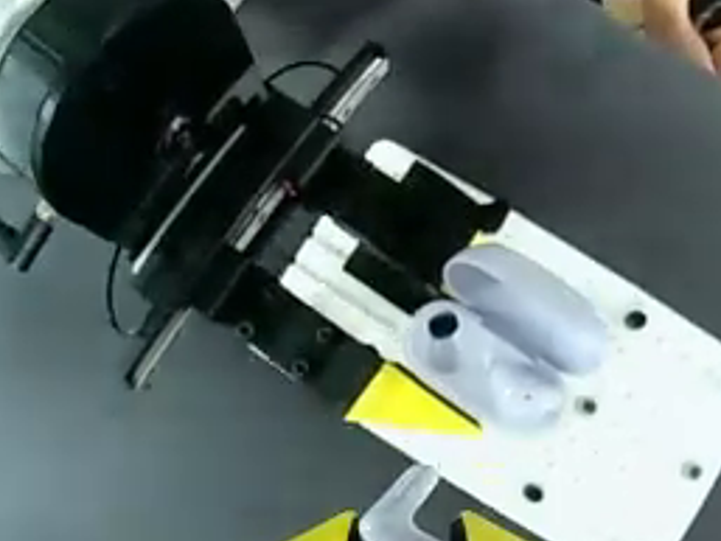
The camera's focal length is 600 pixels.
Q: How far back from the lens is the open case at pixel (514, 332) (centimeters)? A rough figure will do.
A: 15 cm
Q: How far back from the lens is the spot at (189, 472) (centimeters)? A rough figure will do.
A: 36 cm
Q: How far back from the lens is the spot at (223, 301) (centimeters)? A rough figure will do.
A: 18 cm
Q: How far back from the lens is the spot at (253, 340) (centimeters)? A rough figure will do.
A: 18 cm
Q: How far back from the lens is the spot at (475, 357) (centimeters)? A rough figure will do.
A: 16 cm
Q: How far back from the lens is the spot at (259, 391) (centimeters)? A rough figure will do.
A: 37 cm
